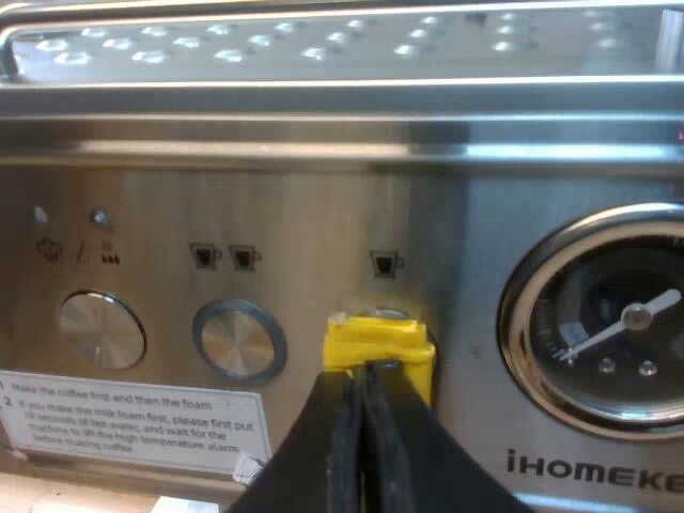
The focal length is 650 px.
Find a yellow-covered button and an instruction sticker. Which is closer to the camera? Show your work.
Yellow-covered button: pixel (379, 340), depth ~ 12.2 cm
Instruction sticker: pixel (128, 418), depth ~ 15.0 cm
Compare the depths: 12.2 < 15.0
Closer: yellow-covered button
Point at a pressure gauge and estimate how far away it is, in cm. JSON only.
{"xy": [631, 321], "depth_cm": 11.7}
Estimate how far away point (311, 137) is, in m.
0.11
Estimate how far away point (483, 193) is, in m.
0.11
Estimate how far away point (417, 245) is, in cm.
11.5
